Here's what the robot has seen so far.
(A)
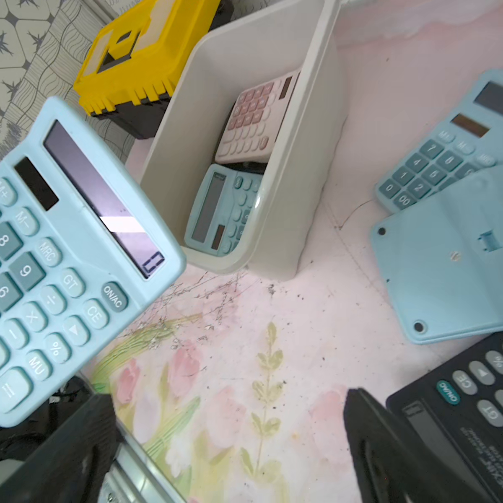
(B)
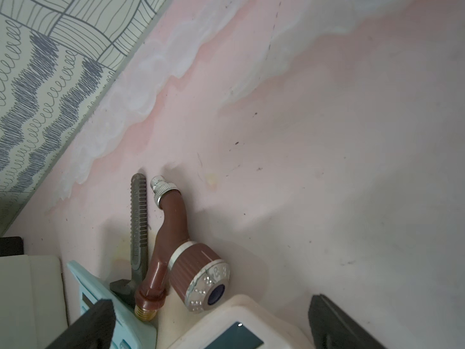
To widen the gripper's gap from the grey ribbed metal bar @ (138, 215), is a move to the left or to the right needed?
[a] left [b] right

[b]

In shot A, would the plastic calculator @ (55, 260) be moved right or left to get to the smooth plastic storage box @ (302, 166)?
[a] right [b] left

[a]

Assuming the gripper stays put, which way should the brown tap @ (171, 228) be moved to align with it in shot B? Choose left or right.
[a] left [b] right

[b]

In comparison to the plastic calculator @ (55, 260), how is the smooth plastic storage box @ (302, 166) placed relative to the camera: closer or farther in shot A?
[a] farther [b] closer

[a]

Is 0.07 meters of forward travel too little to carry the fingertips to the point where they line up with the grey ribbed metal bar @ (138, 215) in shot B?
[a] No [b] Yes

[b]

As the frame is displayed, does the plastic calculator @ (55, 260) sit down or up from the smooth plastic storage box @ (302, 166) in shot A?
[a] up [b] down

[b]

